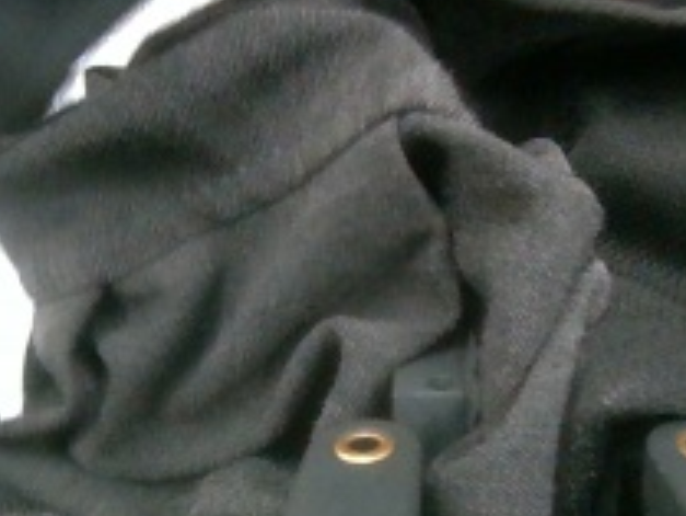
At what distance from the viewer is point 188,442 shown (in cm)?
12.3

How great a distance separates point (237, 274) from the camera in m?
0.121

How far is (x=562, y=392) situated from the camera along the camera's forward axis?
0.275 feet

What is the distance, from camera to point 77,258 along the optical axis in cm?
12.6

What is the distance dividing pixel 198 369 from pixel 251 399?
11mm

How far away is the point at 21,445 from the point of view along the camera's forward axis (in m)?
0.135

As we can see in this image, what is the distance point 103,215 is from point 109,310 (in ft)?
0.054

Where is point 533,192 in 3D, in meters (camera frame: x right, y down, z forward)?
(0.027, -0.009, 0.098)

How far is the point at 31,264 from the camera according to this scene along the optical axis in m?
0.127

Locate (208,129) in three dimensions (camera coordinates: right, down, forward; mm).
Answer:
(-20, -19, 112)

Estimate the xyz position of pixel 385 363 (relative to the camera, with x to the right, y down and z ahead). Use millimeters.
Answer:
(6, 15, 103)

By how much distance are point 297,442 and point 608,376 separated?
0.050 m

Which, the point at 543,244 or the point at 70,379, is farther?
the point at 70,379

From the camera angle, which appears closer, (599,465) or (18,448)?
(599,465)

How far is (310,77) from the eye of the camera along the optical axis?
109mm

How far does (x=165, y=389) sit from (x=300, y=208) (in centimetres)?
4.1

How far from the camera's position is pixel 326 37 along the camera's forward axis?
108 mm

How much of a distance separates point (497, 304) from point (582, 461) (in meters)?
0.023

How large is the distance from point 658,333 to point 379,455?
4.4cm

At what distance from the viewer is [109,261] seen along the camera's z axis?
0.409ft
